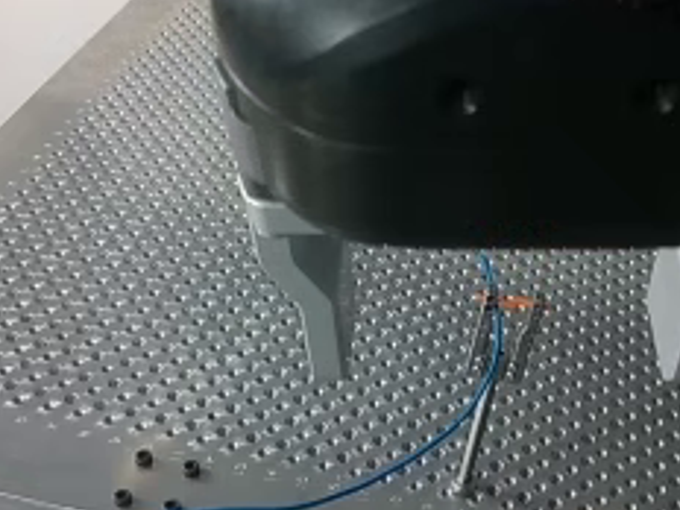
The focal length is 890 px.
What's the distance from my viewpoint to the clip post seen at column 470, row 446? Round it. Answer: 53 centimetres
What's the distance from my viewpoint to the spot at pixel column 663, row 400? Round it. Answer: 63 centimetres
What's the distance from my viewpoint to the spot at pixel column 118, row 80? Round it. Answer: 91 centimetres
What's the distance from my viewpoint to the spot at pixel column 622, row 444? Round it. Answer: 59 centimetres
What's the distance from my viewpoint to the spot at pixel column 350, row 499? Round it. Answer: 55 centimetres
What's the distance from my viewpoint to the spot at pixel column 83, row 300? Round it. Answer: 67 centimetres
